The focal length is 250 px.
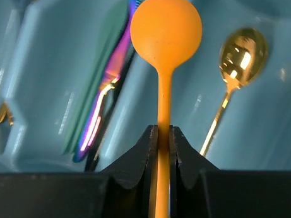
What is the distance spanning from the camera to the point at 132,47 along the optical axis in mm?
264

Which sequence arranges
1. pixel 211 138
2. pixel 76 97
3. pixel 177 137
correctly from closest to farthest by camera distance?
pixel 177 137 → pixel 211 138 → pixel 76 97

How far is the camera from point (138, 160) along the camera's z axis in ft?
0.304

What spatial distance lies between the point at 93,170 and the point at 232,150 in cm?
15.7

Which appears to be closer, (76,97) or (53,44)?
(53,44)

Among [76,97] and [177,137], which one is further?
[76,97]

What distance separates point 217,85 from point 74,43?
155mm

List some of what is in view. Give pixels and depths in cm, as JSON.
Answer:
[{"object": "purple-iridescent utensil", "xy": [116, 62], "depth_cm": 27.1}, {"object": "orange spoon", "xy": [166, 29], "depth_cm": 13.2}, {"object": "gold spoon", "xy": [241, 64], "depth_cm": 20.3}]

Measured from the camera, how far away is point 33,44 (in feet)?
0.775

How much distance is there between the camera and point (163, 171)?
138mm

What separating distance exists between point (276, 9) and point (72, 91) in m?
0.220

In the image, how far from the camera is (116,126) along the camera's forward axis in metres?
0.197

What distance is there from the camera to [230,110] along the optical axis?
0.738 feet

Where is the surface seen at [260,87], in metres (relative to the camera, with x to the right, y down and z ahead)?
(0.101, -0.018, 0.211)

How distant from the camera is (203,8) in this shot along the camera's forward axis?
8.11 inches

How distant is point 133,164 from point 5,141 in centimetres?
27.9

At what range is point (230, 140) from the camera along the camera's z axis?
0.743 ft

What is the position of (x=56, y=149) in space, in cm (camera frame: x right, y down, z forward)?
(-10.4, 4.7, 30.1)
